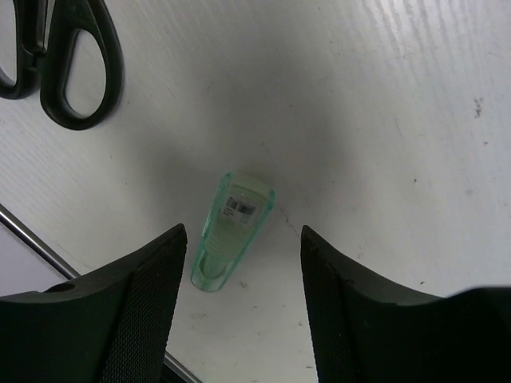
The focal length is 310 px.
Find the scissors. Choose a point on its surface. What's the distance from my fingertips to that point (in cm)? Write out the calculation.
Where the fingertips would meet: at (242, 231), depth: about 14.9 cm
Scissors: at (41, 67), depth: about 12.7 cm
Forward = object depth - fingertip depth = 12.7 - 14.9 = -2.2 cm
Right of the fingertips: about -8.2 cm
Down from the fingertips: about -7.0 cm
Distance = sqrt(forward^2 + right^2 + down^2) = sqrt((-2.2)^2 + (-8.2)^2 + (-7.0)^2) = 11.0 cm
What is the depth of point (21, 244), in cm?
20.2
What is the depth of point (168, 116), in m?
0.139
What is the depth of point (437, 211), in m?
0.146
